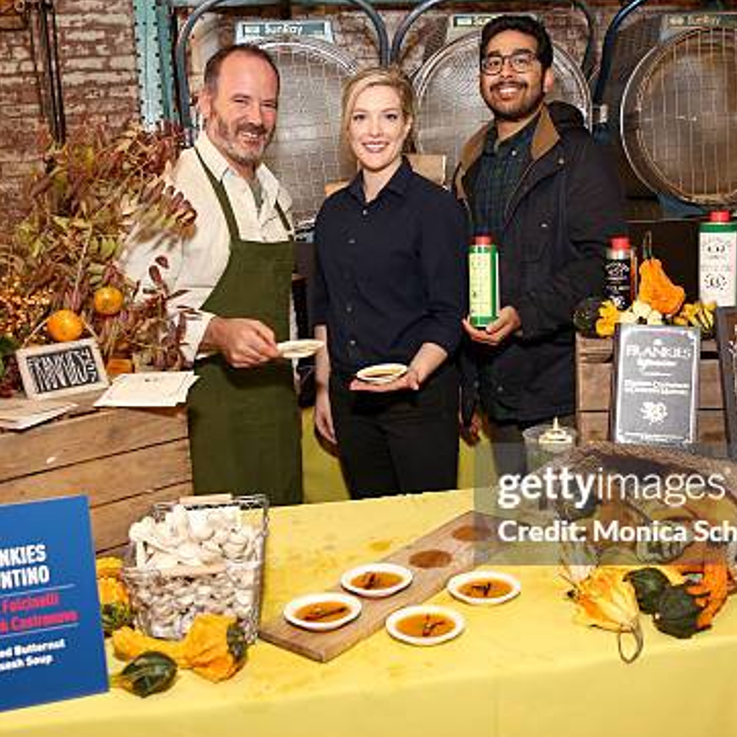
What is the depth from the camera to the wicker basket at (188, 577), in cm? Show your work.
Edge pixels: (125, 567), (265, 567)
Real size parallel to the image plane: about 21.4 cm
Size in pixels = 265 - 125 = 140 px
Focal length: about 880 px
Distance from the camera = focal length * real size / size in pixels = 880 * 21.4 / 140 = 134.5 cm
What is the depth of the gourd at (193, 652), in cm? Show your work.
Edge pixels: (110, 647), (248, 647)
Real size parallel to the image plane: about 20.2 cm
Size in pixels = 248 - 110 = 138 px
Distance from the camera = focal length * real size / size in pixels = 880 * 20.2 / 138 = 128.8 cm
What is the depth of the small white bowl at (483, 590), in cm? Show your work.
Edge pixels: (446, 587), (521, 587)
Real size parallel to the image plane: about 13.1 cm
Size in pixels = 521 - 446 = 75 px
Distance from the camera = focal length * real size / size in pixels = 880 * 13.1 / 75 = 153.7 cm
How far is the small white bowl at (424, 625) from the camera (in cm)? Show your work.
Edge pixels: (384, 628), (464, 624)
Real size parallel to the image plane: about 12.8 cm
Size in pixels = sqrt((464 - 384)^2 + (628 - 624)^2) = 80 px
Distance from the camera = focal length * real size / size in pixels = 880 * 12.8 / 80 = 140.8 cm
